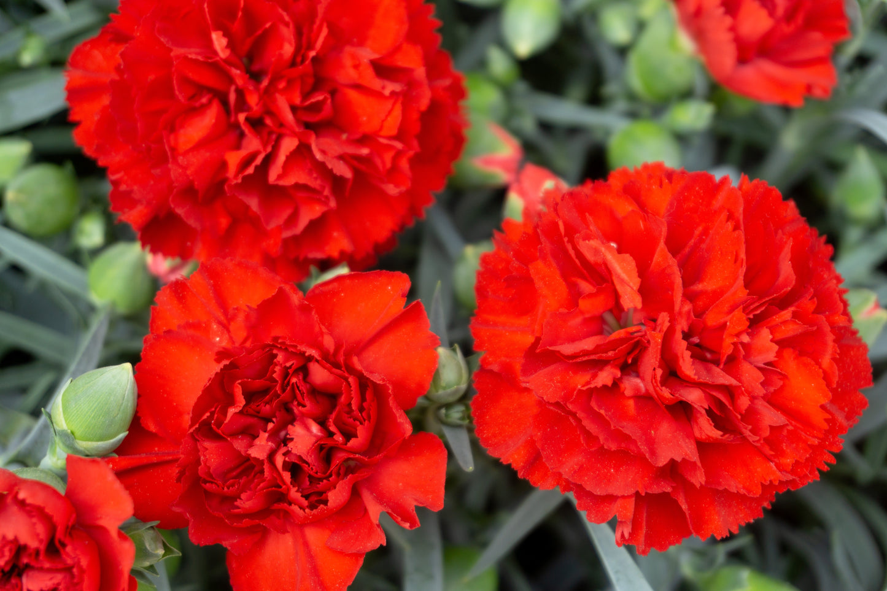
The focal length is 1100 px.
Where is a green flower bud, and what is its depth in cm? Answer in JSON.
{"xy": [95, 411], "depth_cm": 14.4}
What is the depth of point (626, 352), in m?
0.146
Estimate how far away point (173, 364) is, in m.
0.148
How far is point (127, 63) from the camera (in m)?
0.157
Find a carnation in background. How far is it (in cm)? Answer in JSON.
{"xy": [666, 352], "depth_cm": 14.6}
